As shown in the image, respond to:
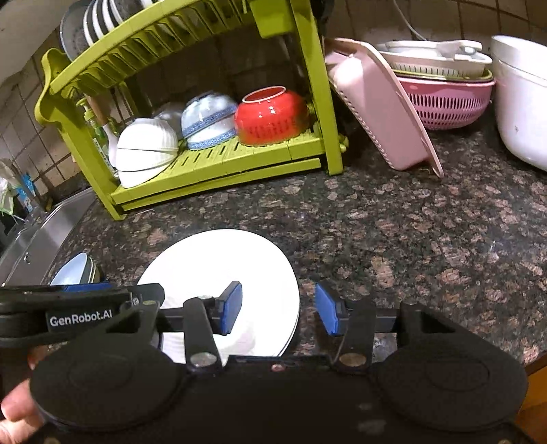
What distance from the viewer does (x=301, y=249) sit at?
265mm

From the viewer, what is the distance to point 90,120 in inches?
19.27

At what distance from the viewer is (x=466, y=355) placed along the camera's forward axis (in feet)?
0.154

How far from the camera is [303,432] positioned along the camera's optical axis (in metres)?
0.035

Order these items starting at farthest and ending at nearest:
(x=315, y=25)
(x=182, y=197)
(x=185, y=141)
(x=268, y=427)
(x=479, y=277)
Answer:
(x=185, y=141) → (x=182, y=197) → (x=315, y=25) → (x=479, y=277) → (x=268, y=427)

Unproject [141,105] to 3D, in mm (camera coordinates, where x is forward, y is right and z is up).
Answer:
(493, -331, 283)

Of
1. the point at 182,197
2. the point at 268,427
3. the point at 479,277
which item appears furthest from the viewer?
the point at 182,197

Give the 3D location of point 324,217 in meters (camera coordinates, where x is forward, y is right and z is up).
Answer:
(0.292, 0.050, 0.008)

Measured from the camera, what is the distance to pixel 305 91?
0.528 metres

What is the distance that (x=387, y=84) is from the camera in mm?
229

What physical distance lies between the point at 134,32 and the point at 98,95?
201 millimetres

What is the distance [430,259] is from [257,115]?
0.278 meters

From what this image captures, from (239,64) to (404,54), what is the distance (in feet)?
1.162

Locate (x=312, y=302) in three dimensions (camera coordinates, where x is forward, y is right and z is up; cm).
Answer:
(21.7, 2.8, -6.9)

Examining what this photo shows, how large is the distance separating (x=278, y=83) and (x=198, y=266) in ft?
1.607

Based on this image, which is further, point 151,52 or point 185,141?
point 185,141

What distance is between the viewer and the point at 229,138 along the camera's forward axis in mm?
406

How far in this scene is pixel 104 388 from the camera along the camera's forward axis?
3.7 cm

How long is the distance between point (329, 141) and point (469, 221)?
0.197 m

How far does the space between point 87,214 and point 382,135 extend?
0.657m

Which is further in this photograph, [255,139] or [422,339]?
[255,139]

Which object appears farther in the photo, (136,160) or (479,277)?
(136,160)

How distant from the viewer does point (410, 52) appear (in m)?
0.292
